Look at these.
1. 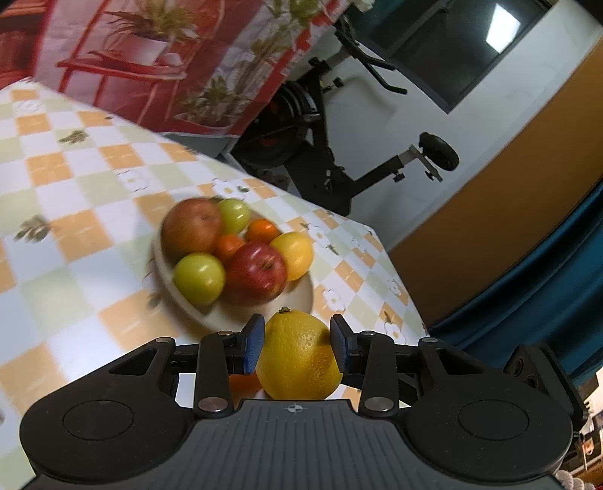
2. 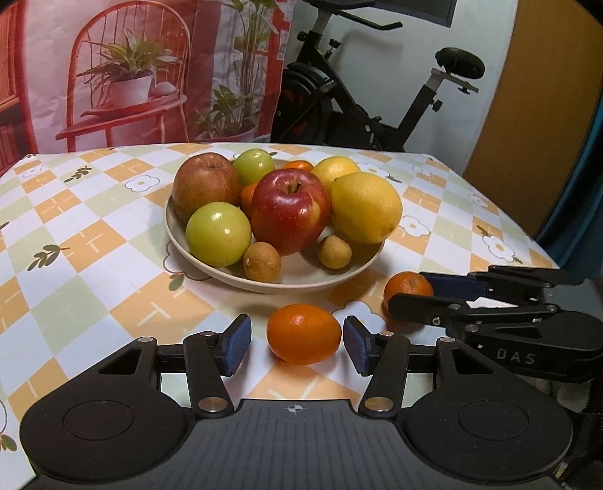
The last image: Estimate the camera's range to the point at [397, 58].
Approx. 107.5 cm.
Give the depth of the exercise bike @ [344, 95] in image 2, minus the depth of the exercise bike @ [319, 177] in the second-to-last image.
-17.4 cm.
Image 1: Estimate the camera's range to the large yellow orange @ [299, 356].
Approx. 14.5 cm.
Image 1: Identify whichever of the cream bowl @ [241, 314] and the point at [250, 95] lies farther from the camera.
The point at [250, 95].
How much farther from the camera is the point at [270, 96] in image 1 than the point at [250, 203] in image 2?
95.1 cm.
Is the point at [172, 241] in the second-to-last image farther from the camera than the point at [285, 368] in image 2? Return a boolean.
True
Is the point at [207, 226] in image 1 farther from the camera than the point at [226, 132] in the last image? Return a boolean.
False
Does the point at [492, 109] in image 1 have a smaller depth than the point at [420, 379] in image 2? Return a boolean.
False
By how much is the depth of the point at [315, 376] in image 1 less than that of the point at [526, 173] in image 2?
45.0 cm.
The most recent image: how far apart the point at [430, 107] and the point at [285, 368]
Approx. 142.4 cm.
